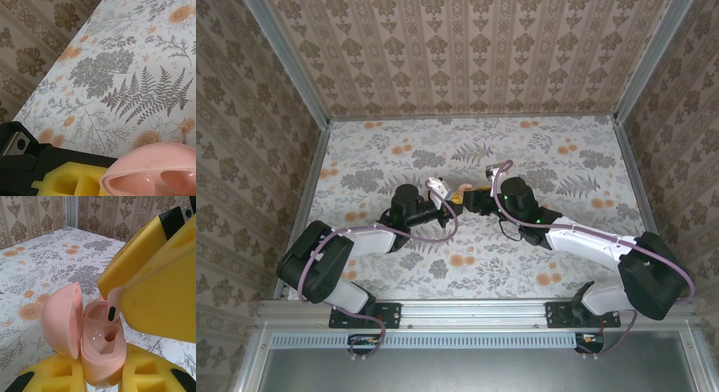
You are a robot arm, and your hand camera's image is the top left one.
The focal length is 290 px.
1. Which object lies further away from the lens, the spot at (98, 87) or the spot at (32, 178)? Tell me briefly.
I'd go with the spot at (98, 87).
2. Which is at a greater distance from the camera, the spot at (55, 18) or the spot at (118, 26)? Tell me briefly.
The spot at (55, 18) sits farther back.
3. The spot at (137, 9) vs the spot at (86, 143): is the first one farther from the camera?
yes
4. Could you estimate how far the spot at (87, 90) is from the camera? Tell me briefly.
About 20.2 inches.
